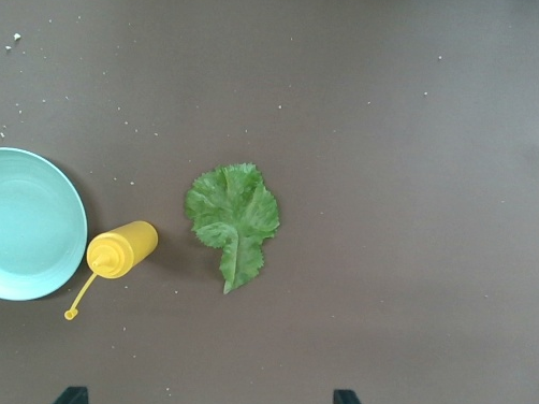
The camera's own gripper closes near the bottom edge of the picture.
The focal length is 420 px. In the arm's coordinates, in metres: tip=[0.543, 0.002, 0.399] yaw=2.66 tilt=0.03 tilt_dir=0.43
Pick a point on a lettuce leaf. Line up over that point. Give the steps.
Lettuce leaf: pixel (231, 207)
Where the gripper would land: (236, 252)
Gap right in the image ≈ -0.007 m
Gap up in the image ≈ 0.058 m
Image right, in the arm's axes = (cos(yaw), sin(yaw)) = (cos(2.66), sin(2.66)) = (-0.886, 0.463)
Image up, in the arm's axes = (-sin(yaw), cos(yaw)) = (-0.463, -0.886)
Move = gap right · image right + gap up · image up = -0.007 · (-0.886, 0.463) + 0.058 · (-0.463, -0.886) = (-0.021, -0.055) m
Target = tip + move = (0.543, 0.002) + (-0.021, -0.055) = (0.522, -0.053) m
Distance to move = √((-0.021)² + (-0.055)²) = 0.059 m
Lined up to begin with (within 0.02 m)? 0.059 ≥ 0.02, so no
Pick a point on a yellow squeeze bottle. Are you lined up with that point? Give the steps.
Yellow squeeze bottle: pixel (116, 250)
Where the gripper would land: (236, 252)
Gap right in the image ≈ -0.115 m
Gap up in the image ≈ 0.023 m
Image right, in the arm's axes = (cos(yaw), sin(yaw)) = (cos(2.66), sin(2.66)) = (-0.886, 0.463)
Image up, in the arm's axes = (-sin(yaw), cos(yaw)) = (-0.463, -0.886)
Move = gap right · image right + gap up · image up = -0.115 · (-0.886, 0.463) + 0.023 · (-0.463, -0.886) = (0.091, -0.074) m
Target = tip + move = (0.543, 0.002) + (0.091, -0.074) = (0.634, -0.072) m
Distance to move = √(0.091² + (-0.074)²) = 0.117 m
Lined up (within 0.02 m)? 0.117 ≥ 0.02, so no
